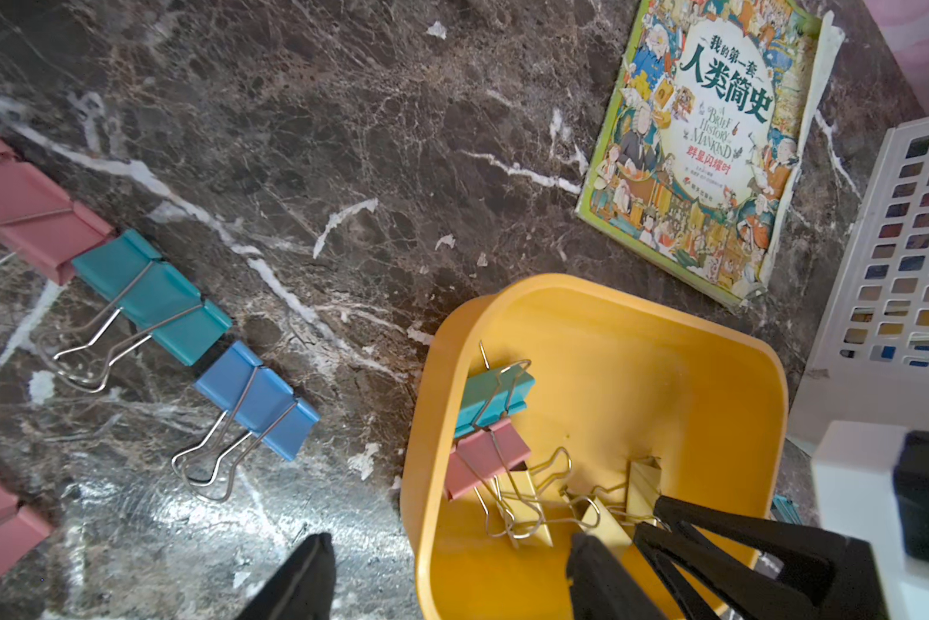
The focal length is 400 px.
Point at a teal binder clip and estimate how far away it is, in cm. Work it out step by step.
Position in the image: (148, 292)
Opposite edges: (69, 383), (175, 268)
Size in pixels = √((175 − 69)² + (383 − 268)²) = 156 px
Physical size ≈ 6.0 cm
Depth = focal length × physical size / size in pixels = 400 × 6.0 / 156 = 15.4 cm
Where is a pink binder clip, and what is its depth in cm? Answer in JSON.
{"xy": [15, 206], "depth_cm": 13.8}
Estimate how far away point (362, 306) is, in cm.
20.3
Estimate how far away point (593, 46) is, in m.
0.247
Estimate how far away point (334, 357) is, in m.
0.200
